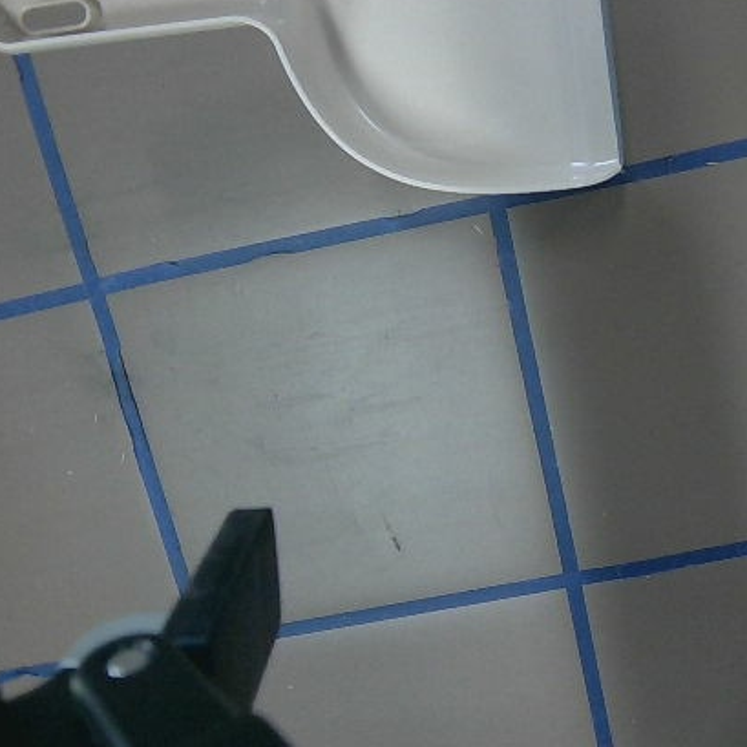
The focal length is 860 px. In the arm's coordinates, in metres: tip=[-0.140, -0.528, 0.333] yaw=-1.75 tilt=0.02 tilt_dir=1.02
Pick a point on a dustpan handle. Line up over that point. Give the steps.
Dustpan handle: pixel (31, 15)
Going straight down, the gripper lands at: (515, 258)
Offset right in the picture ≈ -0.216 m
Offset up in the picture ≈ 0.126 m
Picture right, in the arm's axes = (cos(yaw), sin(yaw)) = (cos(-1.75), sin(-1.75)) = (-0.178, -0.984)
Picture up, in the arm's axes = (-sin(yaw), cos(yaw)) = (0.984, -0.178)
Move = offset right × picture right + offset up × picture up = -0.216 × (-0.178, -0.984) + 0.126 × (0.984, -0.178) = (0.162, 0.190) m
New position = tip + move = (-0.140, -0.528) + (0.162, 0.190) = (0.022, -0.338) m
Length of the move = √(0.162² + 0.190²) = 0.250 m
Lined up to begin with (within 0.02 m)? 0.250 ≥ 0.02, so no
